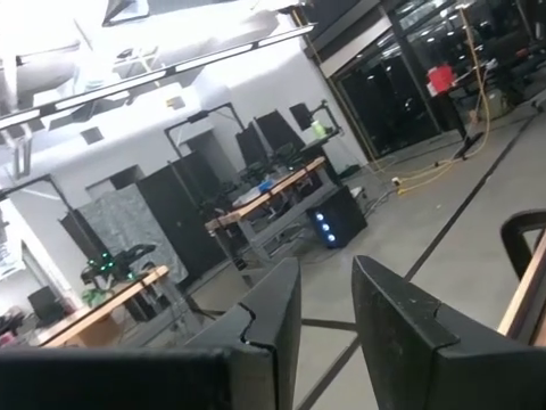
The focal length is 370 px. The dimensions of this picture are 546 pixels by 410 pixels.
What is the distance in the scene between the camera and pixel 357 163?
5.476m

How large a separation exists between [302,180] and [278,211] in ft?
1.359

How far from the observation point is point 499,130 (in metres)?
4.213

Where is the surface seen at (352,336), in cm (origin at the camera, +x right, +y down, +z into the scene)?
(47.1, 78.0, 215.1)

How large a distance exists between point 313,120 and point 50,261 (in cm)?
313.0

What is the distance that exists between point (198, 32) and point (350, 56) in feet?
6.925

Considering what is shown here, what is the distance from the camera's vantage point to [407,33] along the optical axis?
4438mm

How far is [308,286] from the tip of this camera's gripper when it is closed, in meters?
3.182

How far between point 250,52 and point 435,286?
13.727ft

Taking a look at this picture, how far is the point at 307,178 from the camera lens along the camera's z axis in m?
3.847

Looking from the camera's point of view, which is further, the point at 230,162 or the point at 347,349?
the point at 230,162

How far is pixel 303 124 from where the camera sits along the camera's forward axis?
4.396 meters

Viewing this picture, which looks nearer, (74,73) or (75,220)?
(75,220)

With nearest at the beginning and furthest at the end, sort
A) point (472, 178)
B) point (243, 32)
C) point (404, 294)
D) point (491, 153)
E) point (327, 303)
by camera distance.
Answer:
point (404, 294)
point (327, 303)
point (472, 178)
point (491, 153)
point (243, 32)

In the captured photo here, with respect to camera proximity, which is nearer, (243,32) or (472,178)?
(472,178)

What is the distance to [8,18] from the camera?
3054 mm

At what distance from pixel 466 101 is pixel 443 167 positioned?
36.44 inches

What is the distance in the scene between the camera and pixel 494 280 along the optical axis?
6.095 ft

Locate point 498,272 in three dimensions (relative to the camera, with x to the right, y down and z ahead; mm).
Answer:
(1218, 365, 1897)

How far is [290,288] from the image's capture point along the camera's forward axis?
82 mm

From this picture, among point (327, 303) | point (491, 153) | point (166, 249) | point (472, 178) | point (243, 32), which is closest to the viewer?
point (327, 303)

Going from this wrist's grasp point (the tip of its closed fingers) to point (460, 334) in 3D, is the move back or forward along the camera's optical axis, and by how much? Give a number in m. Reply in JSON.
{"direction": "back", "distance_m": 0.049}

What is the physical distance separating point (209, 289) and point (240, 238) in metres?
1.337

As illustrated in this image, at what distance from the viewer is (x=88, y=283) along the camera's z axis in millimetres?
2974

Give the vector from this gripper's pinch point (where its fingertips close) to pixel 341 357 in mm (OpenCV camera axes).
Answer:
(367, 823, 1904)

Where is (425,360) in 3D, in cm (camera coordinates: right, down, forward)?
(2.5, 2.5, 5.8)

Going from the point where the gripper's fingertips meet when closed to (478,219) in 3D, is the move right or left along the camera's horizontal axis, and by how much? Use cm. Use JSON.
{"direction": "right", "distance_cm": 146.8}
